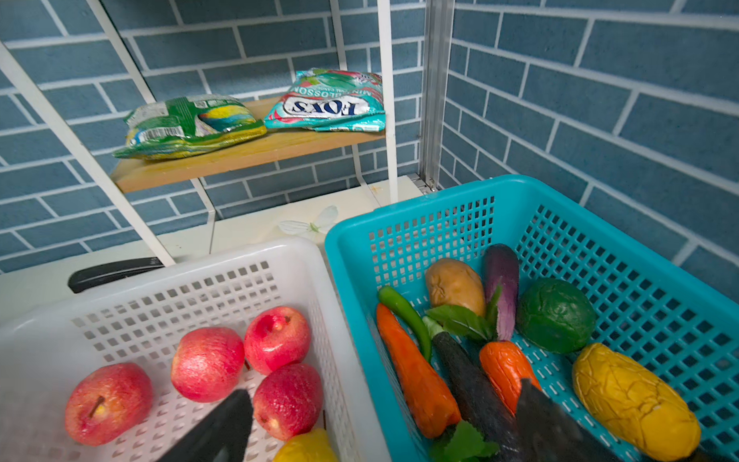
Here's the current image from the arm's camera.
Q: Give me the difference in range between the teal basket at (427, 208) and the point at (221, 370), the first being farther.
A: around 3.0 in
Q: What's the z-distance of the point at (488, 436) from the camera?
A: around 7.5 in
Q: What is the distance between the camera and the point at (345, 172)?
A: around 22.2 in
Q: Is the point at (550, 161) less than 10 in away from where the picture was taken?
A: no
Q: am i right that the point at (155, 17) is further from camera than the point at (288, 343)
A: yes
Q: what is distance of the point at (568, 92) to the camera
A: around 11.1 in
